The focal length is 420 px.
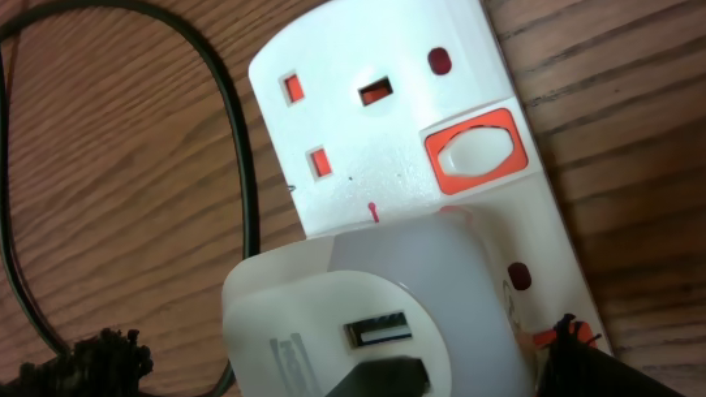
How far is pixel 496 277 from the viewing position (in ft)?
0.262

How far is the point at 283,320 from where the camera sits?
89 millimetres

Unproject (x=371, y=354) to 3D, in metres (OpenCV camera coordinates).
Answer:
(0.004, 0.030, 0.081)

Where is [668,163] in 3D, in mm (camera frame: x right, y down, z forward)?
(79, -9, 106)

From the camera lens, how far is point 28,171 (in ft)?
0.720

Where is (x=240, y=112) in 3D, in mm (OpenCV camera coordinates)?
(-42, -32, 157)

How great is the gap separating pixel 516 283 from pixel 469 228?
0.094 feet

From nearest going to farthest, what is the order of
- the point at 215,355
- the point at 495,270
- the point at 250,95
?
the point at 495,270
the point at 250,95
the point at 215,355

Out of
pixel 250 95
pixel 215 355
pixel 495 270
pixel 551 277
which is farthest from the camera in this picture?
pixel 215 355

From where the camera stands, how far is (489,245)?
3.38 inches

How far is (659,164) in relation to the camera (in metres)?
0.107

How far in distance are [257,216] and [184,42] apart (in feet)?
0.245

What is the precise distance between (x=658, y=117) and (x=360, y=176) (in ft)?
0.249

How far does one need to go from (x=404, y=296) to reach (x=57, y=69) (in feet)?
0.686

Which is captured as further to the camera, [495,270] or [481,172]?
[481,172]

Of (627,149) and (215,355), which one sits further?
(215,355)

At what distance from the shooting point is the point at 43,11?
194mm

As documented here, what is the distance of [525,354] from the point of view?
7.8 cm

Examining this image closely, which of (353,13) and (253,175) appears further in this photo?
(253,175)

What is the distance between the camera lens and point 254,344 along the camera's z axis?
93 mm

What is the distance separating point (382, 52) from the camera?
0.348ft

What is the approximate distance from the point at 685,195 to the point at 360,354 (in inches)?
3.56

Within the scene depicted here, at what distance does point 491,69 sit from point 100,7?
6.75 inches
